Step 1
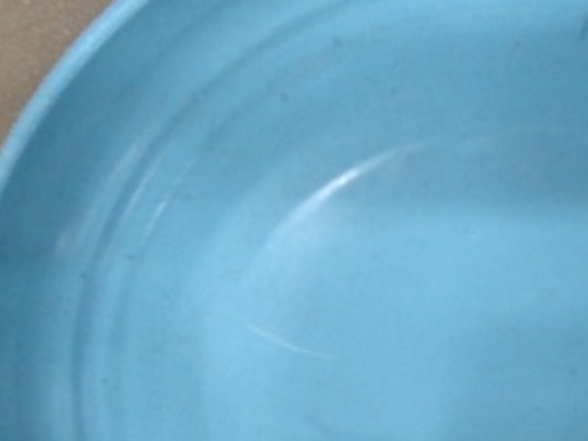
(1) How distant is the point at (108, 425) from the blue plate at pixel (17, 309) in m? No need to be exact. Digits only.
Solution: 0.03
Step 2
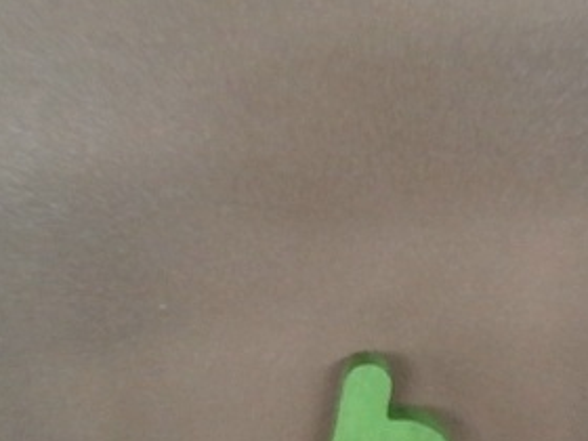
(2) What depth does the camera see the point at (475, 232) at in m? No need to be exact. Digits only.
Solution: 0.14
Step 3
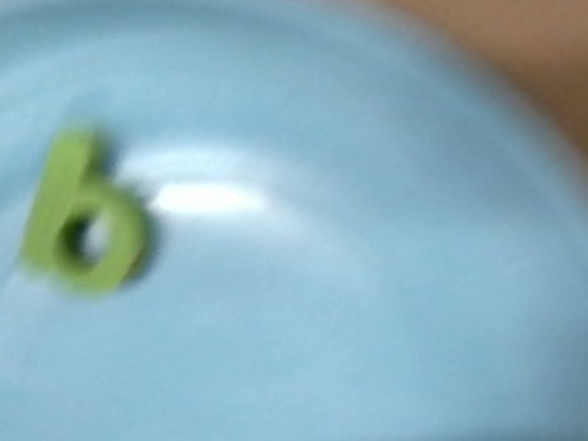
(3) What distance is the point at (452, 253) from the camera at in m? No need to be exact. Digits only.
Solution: 0.17
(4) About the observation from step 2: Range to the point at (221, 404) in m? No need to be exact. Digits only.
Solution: 0.15
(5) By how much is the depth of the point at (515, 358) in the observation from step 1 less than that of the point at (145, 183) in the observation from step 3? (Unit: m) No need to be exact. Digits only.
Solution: 0.03
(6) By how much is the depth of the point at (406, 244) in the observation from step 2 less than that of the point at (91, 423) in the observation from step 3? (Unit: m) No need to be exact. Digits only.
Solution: 0.05
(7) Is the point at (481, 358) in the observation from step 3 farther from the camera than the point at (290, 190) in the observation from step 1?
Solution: yes
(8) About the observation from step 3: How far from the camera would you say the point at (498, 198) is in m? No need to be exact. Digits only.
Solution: 0.16
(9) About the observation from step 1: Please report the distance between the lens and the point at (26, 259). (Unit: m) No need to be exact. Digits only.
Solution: 0.14
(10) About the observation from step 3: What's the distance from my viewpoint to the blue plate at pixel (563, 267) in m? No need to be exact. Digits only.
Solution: 0.15
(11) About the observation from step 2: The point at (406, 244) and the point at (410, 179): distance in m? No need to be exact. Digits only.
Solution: 0.01
